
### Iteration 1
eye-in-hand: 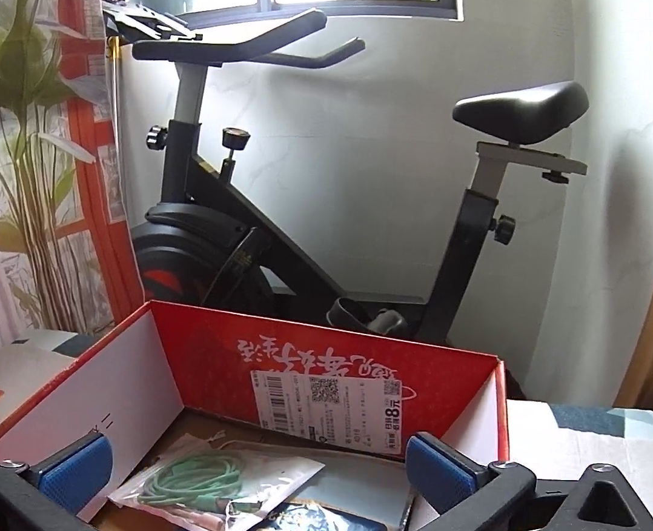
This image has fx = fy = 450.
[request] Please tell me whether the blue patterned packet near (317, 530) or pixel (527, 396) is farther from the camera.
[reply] pixel (527, 396)
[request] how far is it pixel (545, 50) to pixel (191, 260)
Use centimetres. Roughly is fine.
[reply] 93

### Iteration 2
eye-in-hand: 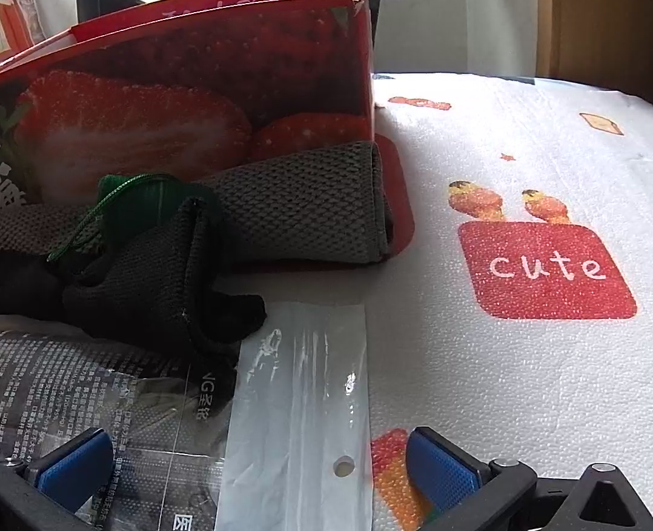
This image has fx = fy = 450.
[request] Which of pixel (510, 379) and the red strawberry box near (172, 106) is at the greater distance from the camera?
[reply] red strawberry box near (172, 106)
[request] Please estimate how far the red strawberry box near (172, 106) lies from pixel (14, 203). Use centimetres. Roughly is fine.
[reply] 15
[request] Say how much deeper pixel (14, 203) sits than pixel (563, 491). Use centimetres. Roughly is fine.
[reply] 18

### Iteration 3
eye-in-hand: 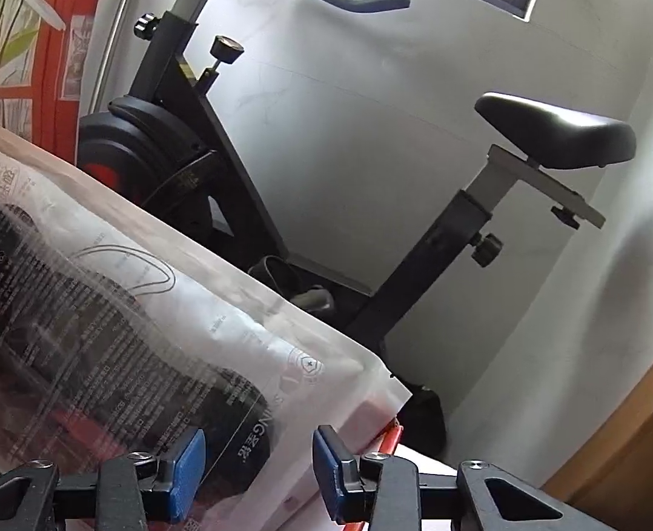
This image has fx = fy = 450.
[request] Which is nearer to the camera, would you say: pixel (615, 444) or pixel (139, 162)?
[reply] pixel (615, 444)
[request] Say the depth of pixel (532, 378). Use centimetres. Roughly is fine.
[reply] 72

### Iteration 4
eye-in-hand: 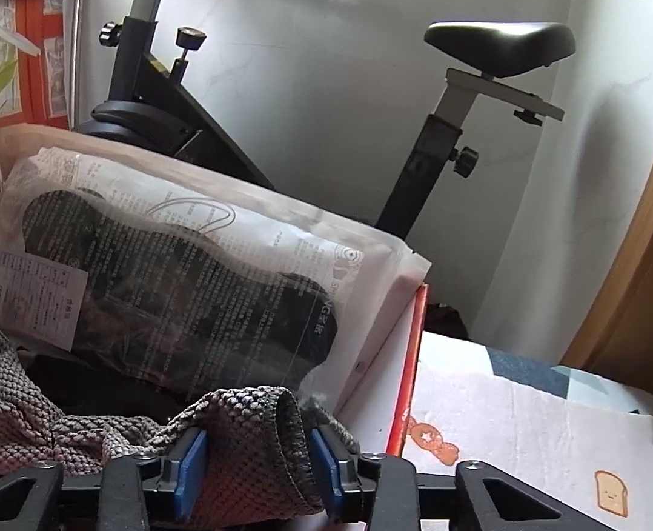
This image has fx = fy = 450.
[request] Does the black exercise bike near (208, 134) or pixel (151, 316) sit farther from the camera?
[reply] black exercise bike near (208, 134)
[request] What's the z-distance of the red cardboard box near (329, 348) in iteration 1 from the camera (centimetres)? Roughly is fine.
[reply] 34
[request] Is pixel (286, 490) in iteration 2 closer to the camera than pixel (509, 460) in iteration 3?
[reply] Yep.
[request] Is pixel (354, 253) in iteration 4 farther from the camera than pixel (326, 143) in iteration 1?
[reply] Nope.
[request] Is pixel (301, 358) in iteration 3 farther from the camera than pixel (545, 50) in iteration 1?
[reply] Nope.
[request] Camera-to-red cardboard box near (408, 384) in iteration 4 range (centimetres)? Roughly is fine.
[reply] 20
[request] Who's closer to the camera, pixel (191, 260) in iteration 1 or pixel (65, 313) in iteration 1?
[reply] pixel (65, 313) in iteration 1
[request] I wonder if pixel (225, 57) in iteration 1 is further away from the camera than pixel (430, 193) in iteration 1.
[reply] Nope.
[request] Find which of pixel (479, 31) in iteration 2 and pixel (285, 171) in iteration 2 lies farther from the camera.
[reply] pixel (479, 31) in iteration 2
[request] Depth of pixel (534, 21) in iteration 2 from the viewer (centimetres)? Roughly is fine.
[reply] 57
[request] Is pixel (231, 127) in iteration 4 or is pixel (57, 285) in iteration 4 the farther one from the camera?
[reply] pixel (231, 127) in iteration 4
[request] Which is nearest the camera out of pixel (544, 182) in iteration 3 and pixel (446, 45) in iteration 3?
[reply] pixel (544, 182) in iteration 3
